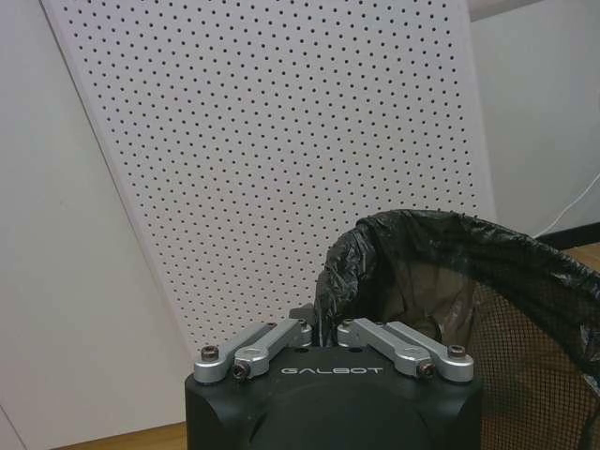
Q: Depth of the spot at (259, 311) from the viewer? Reply in plain English.
A: Estimated at 59.2 centimeters.
Q: Need to know if the spot at (92, 122) is further from the camera than the spot at (581, 142). (yes/no)
A: no
Q: Give me the range from the camera to the spot at (583, 132). Reply in plain English.
A: Around 101.4 centimeters.
